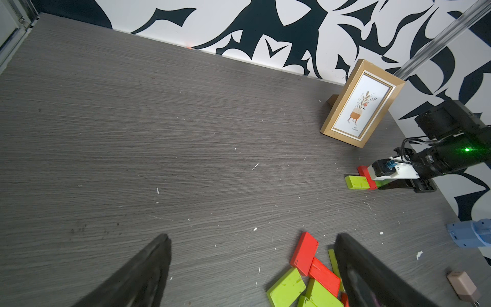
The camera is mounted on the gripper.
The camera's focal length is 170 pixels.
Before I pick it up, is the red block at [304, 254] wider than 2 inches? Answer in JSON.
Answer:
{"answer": false}
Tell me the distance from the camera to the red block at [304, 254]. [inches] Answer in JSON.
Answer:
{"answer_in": 11.8}
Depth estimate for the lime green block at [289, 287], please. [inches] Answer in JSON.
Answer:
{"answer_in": 10.5}
